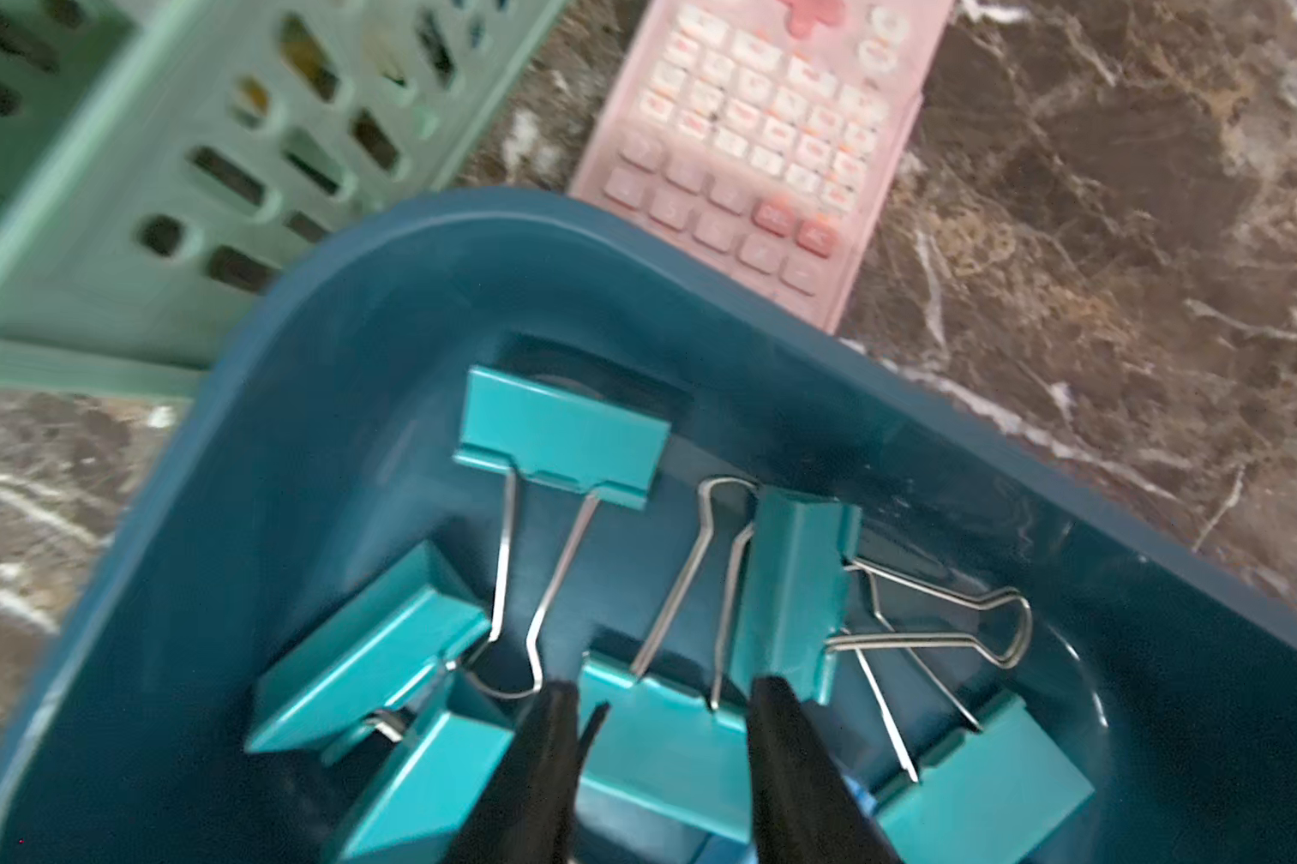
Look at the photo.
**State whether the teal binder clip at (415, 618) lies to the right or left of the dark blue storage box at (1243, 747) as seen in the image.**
left

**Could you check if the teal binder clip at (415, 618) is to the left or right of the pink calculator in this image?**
left

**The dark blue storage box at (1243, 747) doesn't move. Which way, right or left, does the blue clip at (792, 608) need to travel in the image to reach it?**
right

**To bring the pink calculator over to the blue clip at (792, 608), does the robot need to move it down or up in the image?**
down

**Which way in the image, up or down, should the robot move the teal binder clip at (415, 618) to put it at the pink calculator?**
up

